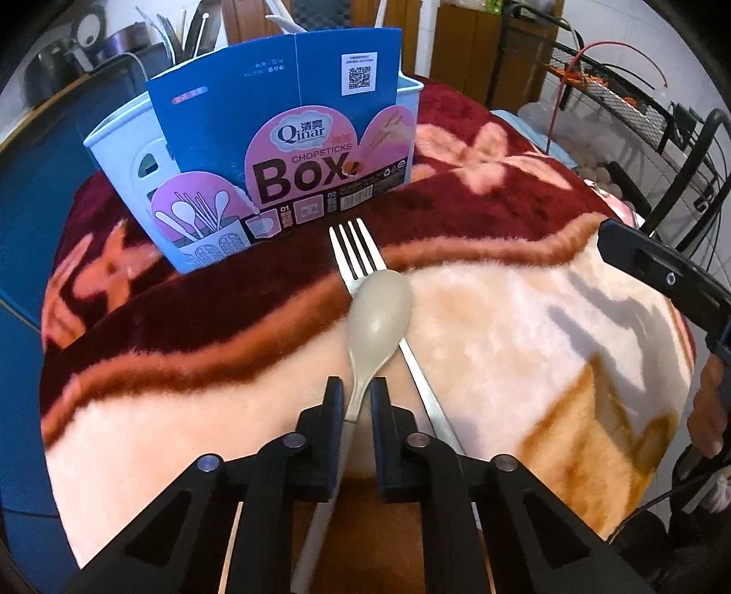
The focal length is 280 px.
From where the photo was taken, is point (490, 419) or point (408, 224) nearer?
point (490, 419)

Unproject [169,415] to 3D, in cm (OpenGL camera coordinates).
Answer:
(-9.8, -5.3, -11.4)

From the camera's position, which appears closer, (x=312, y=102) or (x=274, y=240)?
(x=312, y=102)

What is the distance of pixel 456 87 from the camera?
0.786 m

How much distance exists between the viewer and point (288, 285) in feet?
0.481

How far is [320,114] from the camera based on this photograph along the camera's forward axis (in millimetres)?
109

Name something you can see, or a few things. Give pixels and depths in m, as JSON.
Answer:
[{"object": "caddy", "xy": [279, 151], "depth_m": 0.116}, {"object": "spoon", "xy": [377, 320], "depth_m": 0.124}, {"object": "blanket", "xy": [526, 329], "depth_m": 0.136}, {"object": "fork", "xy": [354, 249], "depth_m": 0.150}]

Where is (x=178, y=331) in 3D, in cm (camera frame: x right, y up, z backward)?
(-10.1, -1.0, -13.5)

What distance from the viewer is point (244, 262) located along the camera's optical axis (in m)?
0.155

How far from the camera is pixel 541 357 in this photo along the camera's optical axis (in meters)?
0.128

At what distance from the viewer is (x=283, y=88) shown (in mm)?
91

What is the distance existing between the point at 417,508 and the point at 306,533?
0.049m

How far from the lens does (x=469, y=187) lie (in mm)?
189

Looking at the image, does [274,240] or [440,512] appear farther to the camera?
[274,240]

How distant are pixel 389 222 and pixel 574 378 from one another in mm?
145

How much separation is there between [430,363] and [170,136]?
6.29 inches

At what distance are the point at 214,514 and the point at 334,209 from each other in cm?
16.6

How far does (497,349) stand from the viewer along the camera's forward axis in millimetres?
131
